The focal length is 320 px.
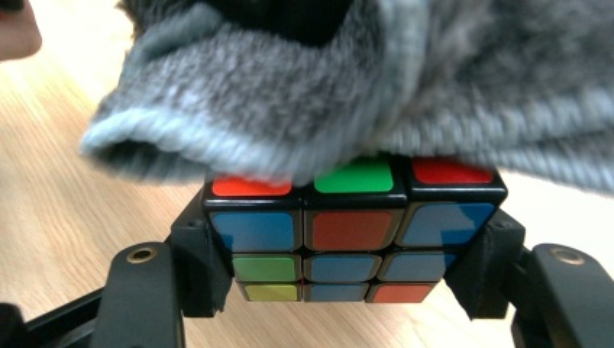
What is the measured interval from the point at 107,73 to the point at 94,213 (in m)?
0.124

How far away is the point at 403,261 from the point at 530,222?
150 mm

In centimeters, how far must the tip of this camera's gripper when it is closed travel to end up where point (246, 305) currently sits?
6.9

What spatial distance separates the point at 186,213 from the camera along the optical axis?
0.243 feet

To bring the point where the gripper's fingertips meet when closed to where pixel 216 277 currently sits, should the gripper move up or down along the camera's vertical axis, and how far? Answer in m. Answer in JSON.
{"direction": "down", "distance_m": 0.018}

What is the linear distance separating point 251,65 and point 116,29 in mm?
266

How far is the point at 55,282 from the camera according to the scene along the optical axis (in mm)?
139

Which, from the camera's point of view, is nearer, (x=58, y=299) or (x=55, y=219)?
(x=58, y=299)

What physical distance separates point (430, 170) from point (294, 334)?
10.3 centimetres

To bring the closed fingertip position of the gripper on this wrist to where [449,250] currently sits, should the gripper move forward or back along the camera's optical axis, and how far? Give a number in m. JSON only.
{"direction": "back", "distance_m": 0.035}

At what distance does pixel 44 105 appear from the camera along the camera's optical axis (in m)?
0.204

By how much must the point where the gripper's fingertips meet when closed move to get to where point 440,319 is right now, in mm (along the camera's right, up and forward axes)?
(54, -61, 32)

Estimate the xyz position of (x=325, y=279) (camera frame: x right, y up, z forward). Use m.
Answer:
(0.005, -0.029, 0.087)

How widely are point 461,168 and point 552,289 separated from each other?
0.026m

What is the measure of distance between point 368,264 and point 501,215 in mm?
34

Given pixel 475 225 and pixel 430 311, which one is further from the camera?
pixel 430 311

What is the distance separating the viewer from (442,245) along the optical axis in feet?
0.249

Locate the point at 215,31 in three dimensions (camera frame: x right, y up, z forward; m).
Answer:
(-0.021, 0.033, 0.072)

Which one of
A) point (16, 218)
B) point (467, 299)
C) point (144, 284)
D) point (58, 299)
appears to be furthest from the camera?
point (16, 218)

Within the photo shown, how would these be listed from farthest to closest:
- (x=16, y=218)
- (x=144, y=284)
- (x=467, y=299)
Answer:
(x=16, y=218)
(x=467, y=299)
(x=144, y=284)

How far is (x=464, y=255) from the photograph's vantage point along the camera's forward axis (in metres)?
0.079

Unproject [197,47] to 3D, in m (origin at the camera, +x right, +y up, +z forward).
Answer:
(-0.025, 0.029, 0.073)

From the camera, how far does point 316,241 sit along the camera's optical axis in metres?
0.072

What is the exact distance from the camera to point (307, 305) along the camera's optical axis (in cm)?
14.3

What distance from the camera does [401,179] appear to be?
6.6 cm

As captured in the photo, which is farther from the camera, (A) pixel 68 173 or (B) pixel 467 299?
(A) pixel 68 173

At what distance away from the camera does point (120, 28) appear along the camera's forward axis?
10.64 inches
